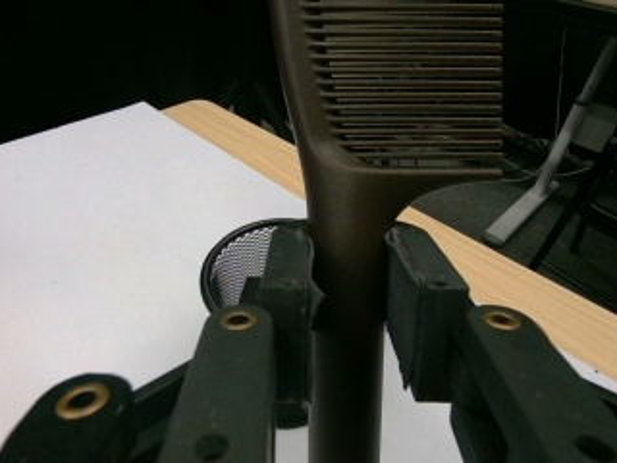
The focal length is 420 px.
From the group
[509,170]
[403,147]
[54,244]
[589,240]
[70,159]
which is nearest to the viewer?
[403,147]

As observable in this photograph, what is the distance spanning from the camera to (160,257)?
0.368m

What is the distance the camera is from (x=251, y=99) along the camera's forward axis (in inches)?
61.56

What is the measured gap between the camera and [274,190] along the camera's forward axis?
45.2cm

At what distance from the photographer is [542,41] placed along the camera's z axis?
4.868ft

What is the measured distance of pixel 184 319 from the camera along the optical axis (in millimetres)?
320

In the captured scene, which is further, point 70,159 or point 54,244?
point 70,159

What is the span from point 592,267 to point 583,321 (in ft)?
3.746

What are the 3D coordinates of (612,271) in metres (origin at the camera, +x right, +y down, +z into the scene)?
(0.947, 0.123, 1.291)

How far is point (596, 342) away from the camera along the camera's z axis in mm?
344

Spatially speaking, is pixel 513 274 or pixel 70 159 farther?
pixel 70 159

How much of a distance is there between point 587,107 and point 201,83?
4.059 feet

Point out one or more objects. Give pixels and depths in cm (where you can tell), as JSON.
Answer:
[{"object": "cup", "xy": [243, 255], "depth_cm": 25.8}, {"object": "comb", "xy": [355, 191]}]

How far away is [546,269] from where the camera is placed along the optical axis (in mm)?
1283

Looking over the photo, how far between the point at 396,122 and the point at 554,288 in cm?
38.3

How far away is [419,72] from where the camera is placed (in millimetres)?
77

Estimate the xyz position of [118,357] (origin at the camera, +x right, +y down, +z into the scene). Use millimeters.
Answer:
(-132, 88, 292)

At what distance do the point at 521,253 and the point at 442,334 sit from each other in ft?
4.749
